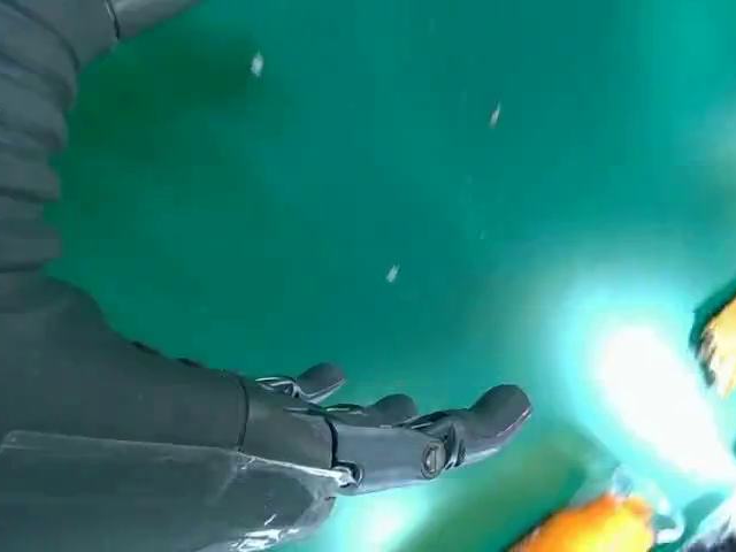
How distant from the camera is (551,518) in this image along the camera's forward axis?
1.326 feet

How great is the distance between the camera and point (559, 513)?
0.402m

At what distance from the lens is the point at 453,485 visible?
0.318 m

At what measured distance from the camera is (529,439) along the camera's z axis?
0.329 metres

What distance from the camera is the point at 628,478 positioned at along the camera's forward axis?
0.411 meters

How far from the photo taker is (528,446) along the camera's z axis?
333 millimetres
